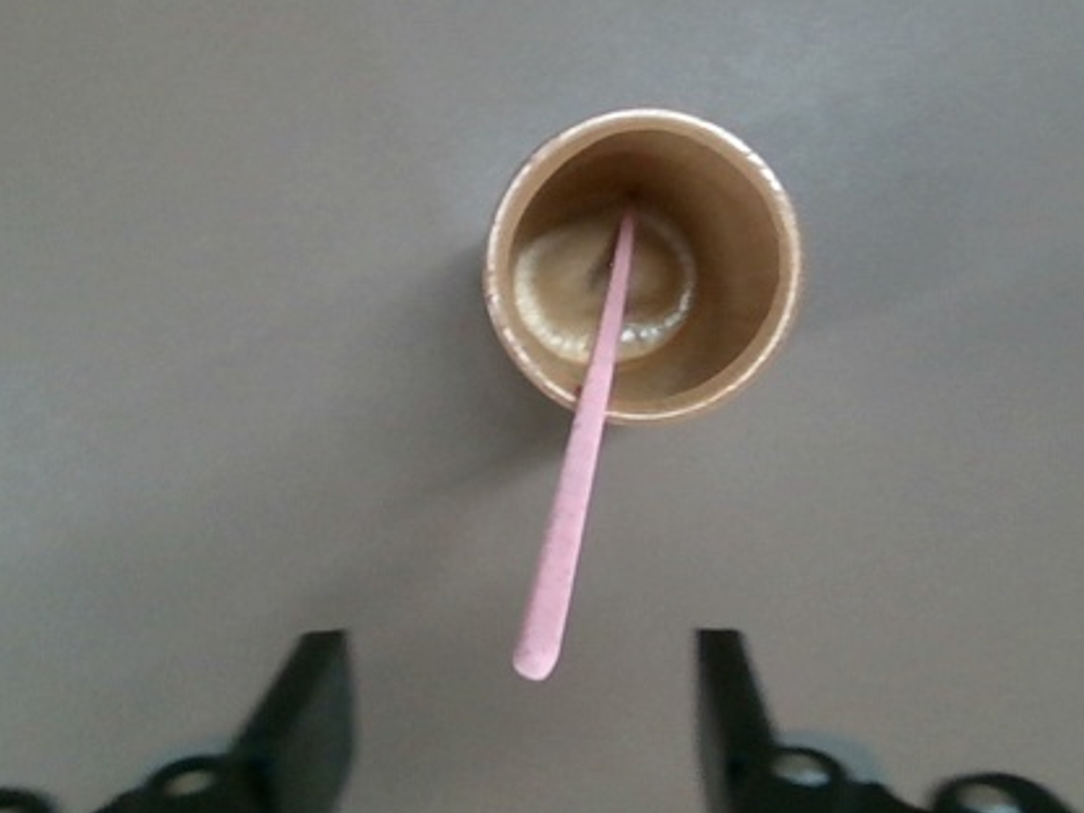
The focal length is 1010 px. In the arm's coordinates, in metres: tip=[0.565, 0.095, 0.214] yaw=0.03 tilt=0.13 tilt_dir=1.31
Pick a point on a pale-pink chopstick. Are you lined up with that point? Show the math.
Pale-pink chopstick: pixel (556, 577)
Where the gripper would land: (523, 637)
Offset right in the picture ≈ 0.006 m
Offset up in the picture ≈ 0.009 m
Picture right, in the arm's axes = (cos(yaw), sin(yaw)) = (cos(0.03), sin(0.03)) = (1.000, 0.030)
Picture up, in the arm's axes = (-sin(yaw), cos(yaw)) = (-0.030, 1.000)
Move = offset right × picture right + offset up × picture up = 0.006 × (1.000, 0.030) + 0.009 × (-0.030, 1.000) = (0.006, 0.009) m
Goal = tip + move = (0.565, 0.095) + (0.006, 0.009) = (0.571, 0.104) m
Length of the move = √(0.006² + 0.009²) = 0.011 m
Lined up (within 0.02 m)? 0.011 < 0.02, so yes
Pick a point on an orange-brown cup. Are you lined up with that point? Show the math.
Orange-brown cup: pixel (717, 251)
Where the gripper would land: (523, 637)
Offset right in the picture ≈ 0.060 m
Offset up in the picture ≈ 0.079 m
Picture right, in the arm's axes = (cos(yaw), sin(yaw)) = (cos(0.03), sin(0.03)) = (1.000, 0.030)
Picture up, in the arm's axes = (-sin(yaw), cos(yaw)) = (-0.030, 1.000)
Move = offset right × picture right + offset up × picture up = 0.060 × (1.000, 0.030) + 0.079 × (-0.030, 1.000) = (0.058, 0.081) m
Goal = tip + move = (0.565, 0.095) + (0.058, 0.081) = (0.623, 0.176) m
Length of the move = √(0.058² + 0.081²) = 0.100 m
Lined up (within 0.02 m)? 0.100 ≥ 0.02, so no
